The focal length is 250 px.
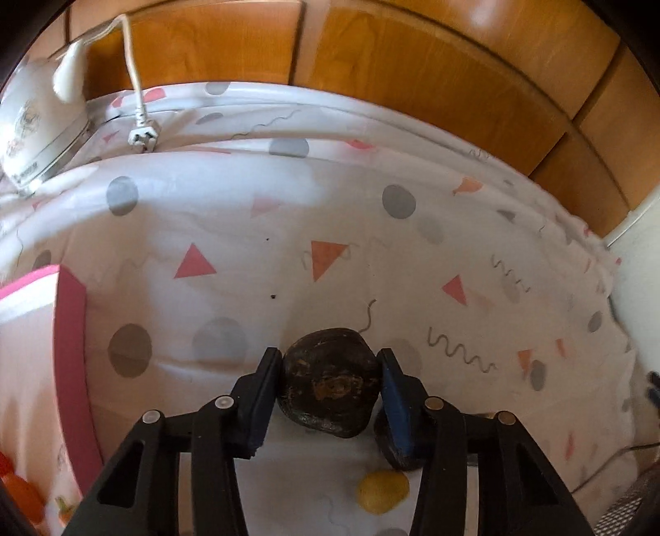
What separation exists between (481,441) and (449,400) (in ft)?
0.292

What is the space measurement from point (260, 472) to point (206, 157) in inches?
7.84

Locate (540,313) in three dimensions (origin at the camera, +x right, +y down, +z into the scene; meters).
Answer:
(0.222, 0.028, 0.195)

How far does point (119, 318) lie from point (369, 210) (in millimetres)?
191

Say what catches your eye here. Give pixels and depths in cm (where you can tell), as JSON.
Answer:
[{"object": "pink-rimmed box", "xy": [70, 351]}, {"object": "white kettle", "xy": [33, 124]}, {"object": "smaller dark fruit", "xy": [390, 452], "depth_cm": 10.4}, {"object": "small yellow fruit", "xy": [382, 491], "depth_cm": 8.9}, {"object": "wooden panelling", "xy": [413, 74]}, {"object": "patterned tablecloth", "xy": [248, 231], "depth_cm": 15.8}]

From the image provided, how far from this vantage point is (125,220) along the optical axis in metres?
0.136

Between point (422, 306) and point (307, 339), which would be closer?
point (307, 339)

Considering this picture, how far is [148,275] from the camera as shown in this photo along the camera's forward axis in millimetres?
127

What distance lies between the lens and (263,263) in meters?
0.151

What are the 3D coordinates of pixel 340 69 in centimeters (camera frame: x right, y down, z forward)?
(1.4, -24.9, 20.9)

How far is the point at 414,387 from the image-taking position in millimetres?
85

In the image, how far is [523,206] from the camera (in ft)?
0.710

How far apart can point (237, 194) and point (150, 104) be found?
8.88 inches

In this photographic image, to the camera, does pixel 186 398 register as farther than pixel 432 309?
No

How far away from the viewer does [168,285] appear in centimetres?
12.8

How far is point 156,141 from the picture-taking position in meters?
0.175

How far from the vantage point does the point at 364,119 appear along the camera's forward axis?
23.0 centimetres

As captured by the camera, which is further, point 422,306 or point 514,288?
point 514,288
